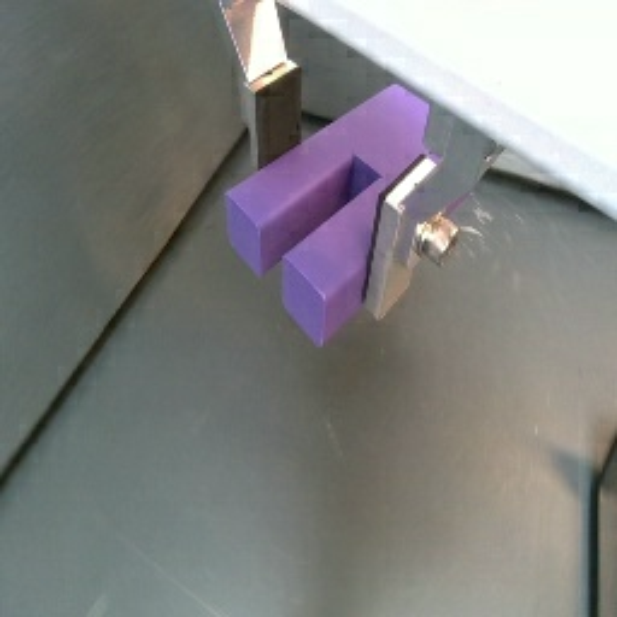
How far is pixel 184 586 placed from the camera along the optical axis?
15.9cm

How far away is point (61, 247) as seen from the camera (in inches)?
7.92

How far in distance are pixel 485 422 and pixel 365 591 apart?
8.5 centimetres

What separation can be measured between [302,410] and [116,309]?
117mm

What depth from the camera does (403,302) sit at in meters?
0.22

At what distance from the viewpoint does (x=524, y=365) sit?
19.9 centimetres

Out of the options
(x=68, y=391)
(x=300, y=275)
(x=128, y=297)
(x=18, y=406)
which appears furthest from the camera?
(x=128, y=297)

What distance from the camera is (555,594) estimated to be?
0.499 ft

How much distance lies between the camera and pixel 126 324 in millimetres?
223

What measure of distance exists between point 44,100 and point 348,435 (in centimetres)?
20.9

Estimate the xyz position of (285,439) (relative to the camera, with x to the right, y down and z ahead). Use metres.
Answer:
(-0.008, 0.048, 0.187)

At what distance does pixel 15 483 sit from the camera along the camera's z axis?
0.18 metres

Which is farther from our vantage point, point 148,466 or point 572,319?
point 572,319

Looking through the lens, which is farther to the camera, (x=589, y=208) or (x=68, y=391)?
(x=589, y=208)

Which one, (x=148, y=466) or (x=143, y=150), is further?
(x=143, y=150)

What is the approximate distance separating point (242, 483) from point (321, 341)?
79 millimetres

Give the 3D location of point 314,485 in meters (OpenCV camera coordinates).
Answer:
(0.006, 0.061, 0.176)

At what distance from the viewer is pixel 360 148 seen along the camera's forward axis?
0.537 feet

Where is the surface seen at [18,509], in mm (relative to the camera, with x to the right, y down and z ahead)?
(-134, 70, 176)

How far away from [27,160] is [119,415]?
0.11 meters

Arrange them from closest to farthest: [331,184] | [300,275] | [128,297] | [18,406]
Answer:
[300,275] → [331,184] → [18,406] → [128,297]

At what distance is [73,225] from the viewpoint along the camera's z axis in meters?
0.21

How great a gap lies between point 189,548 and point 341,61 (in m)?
0.27
